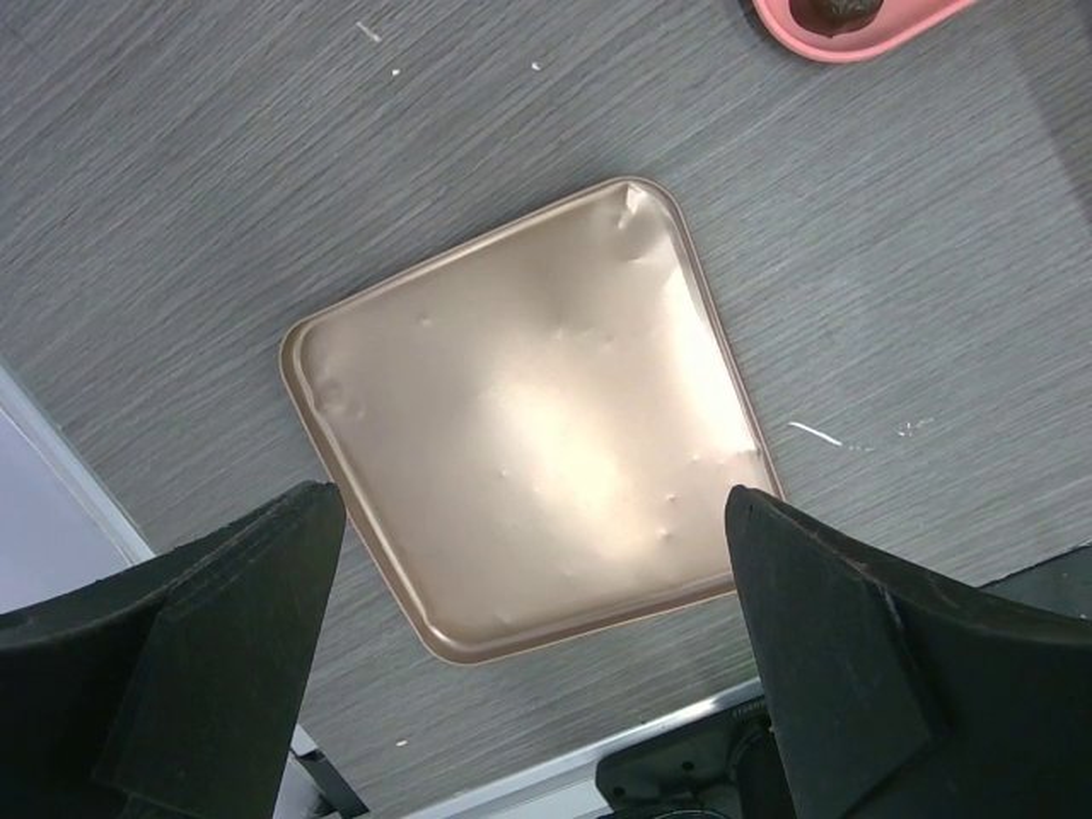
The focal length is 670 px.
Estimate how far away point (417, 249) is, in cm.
28.3
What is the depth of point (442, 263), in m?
0.282
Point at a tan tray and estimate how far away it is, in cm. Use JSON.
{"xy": [524, 410], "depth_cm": 29.7}
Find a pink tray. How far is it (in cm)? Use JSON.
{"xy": [865, 43], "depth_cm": 23.2}
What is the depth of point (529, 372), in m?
0.292
